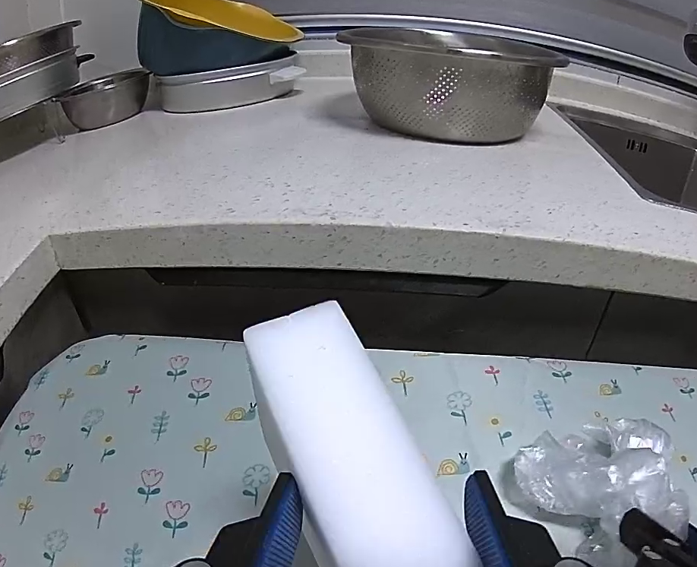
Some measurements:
What's the distance to the surface at (501,210) from the camera position? Round it. Answer in a sentence. The z-distance from the camera to the surface at (501,210) is 36 centimetres.
What's the distance to the surface at (490,385) from the camera position? Round it. Answer in a sentence. The z-distance from the camera to the surface at (490,385) is 30 centimetres.
What's the distance to the surface at (325,112) from the camera position? Round it. Answer in a sentence. The z-distance from the camera to the surface at (325,112) is 60 centimetres.
What's the distance to the surface at (428,109) from the camera position? Round it. Answer in a sentence. The z-distance from the camera to the surface at (428,109) is 47 centimetres.
What's the distance to the surface at (634,383) from the camera position? Round it. Answer in a sentence. The z-distance from the camera to the surface at (634,383) is 29 centimetres.
What's the distance to the surface at (611,3) from the camera position? Round it. Answer in a sentence. The z-distance from the camera to the surface at (611,3) is 69 centimetres.
How far is the surface at (490,385) away from the surface at (611,3)? Round it. Answer in a sentence. The distance of the surface at (490,385) from the surface at (611,3) is about 85 centimetres.
quick q: the surface at (512,51) under 30 centimetres from the cam? True or false? False.
